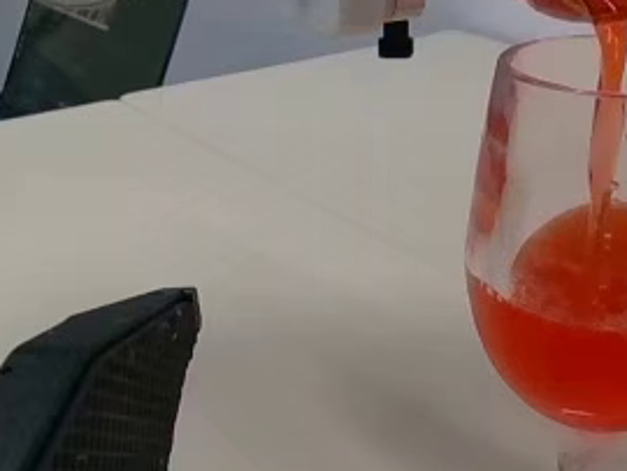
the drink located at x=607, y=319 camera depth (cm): 19.7
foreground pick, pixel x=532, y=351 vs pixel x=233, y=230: pixel x=532, y=351
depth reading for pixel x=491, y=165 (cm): 21.4
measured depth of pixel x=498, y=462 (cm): 33.6
